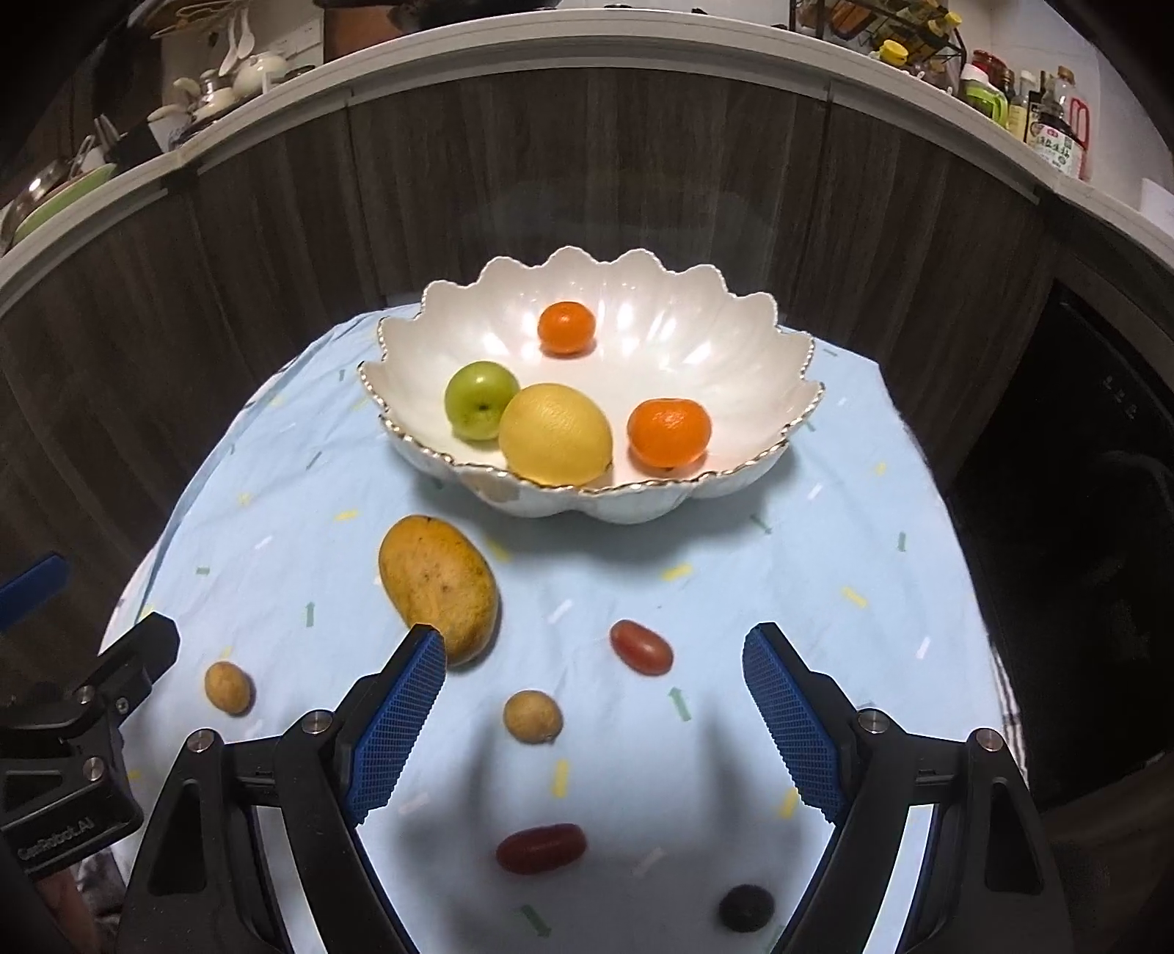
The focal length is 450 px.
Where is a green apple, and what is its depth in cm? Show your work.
Pixel: (481, 401)
Edges: (459, 439), (495, 363)
Size in pixels = √((495 − 459)² + (439 − 363)²) = 84 px
Actual size ≈ 4.9 cm
Depth = focal length × actual size ÷ size in pixels = 450 × 4.9 ÷ 84 = 26.2 cm
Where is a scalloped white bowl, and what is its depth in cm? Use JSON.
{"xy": [705, 309], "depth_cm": 32.6}
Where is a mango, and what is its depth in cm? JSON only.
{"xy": [437, 584], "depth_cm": 18.3}
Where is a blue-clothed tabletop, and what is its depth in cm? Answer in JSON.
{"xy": [844, 514], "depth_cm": 24.2}
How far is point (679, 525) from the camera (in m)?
0.238
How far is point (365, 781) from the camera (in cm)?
6.3
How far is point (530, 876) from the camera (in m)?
0.127
